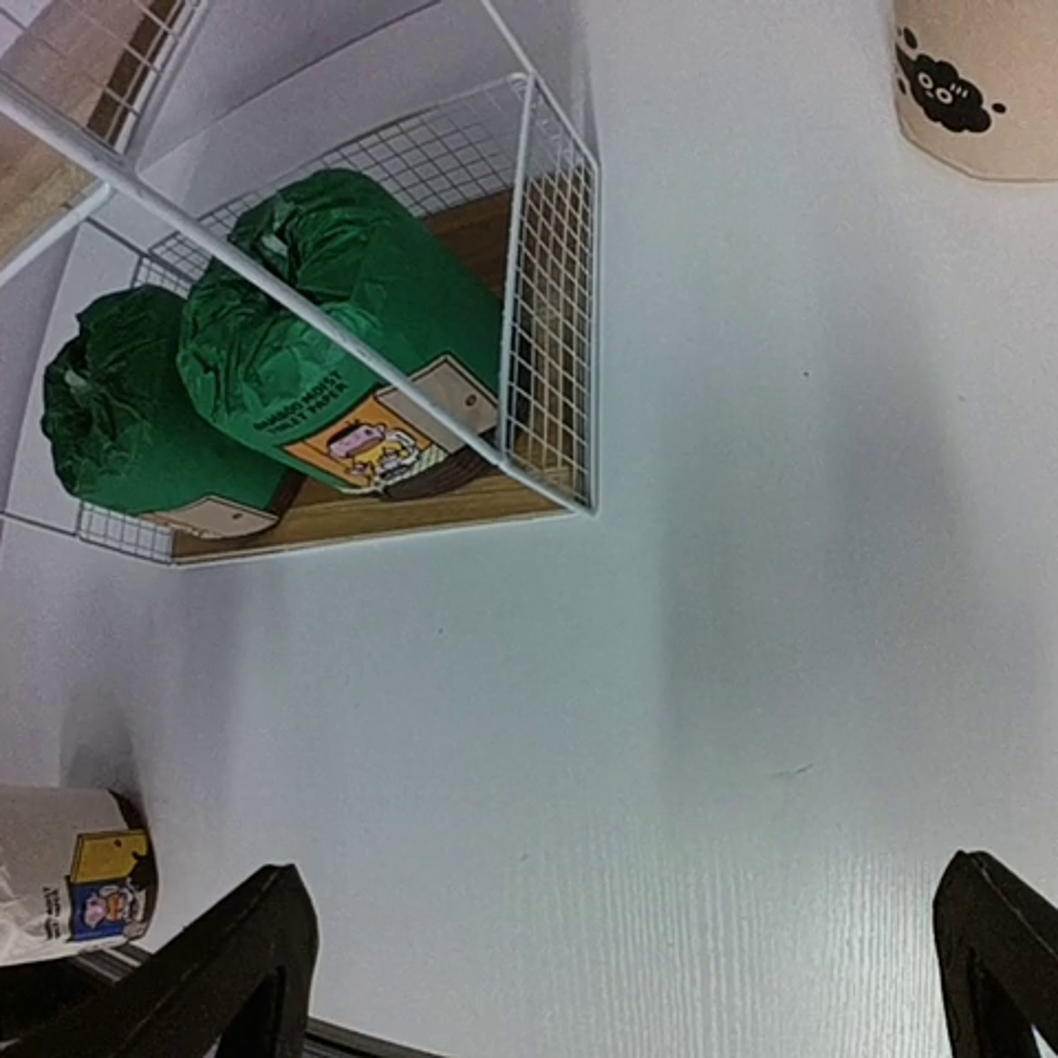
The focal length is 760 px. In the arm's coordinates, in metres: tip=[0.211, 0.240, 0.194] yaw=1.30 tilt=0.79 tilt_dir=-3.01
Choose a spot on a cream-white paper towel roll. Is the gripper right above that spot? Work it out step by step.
Cream-white paper towel roll: at (1001, 78)
Going straight down, the gripper lands at: (814, 786)
Error right in the picture: about 0.112 m
Error up in the picture: about 0.255 m
Picture right, in the arm's axes = (cos(yaw), sin(yaw)) = (cos(1.30), sin(1.30)) = (0.267, 0.964)
Picture up, in the arm's axes = (-sin(yaw), cos(yaw)) = (-0.964, 0.267)
Move = error right * picture right + error up * picture up = 0.112 * (0.267, 0.964) + 0.255 * (-0.964, 0.267) = (-0.216, 0.176) m
Goal = tip + move = (0.211, 0.240) + (-0.216, 0.176) = (-0.005, 0.416) m
Distance to move = sqrt((-0.216)^2 + 0.176^2) = 0.279 m
Lined up (within 0.02 m)? 0.279 >= 0.02, so no
